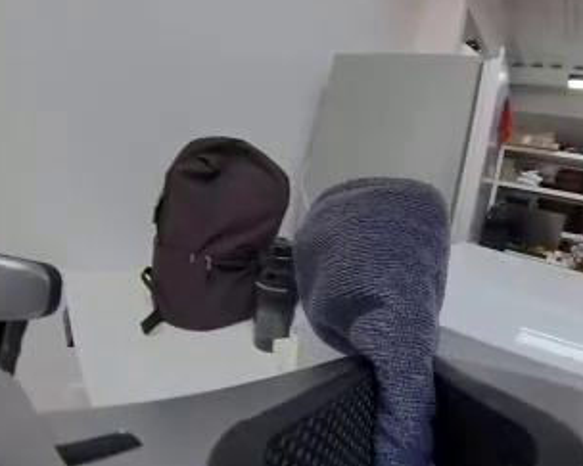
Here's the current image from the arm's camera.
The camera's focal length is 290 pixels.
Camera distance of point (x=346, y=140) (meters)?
0.852 meters
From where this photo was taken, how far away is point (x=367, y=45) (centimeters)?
105.7 centimeters
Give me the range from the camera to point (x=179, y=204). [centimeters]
56.0 centimeters
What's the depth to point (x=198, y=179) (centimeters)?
56.6 centimeters
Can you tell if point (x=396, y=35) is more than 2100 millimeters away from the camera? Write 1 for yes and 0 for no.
0
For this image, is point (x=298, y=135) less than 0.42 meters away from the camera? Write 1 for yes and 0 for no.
0
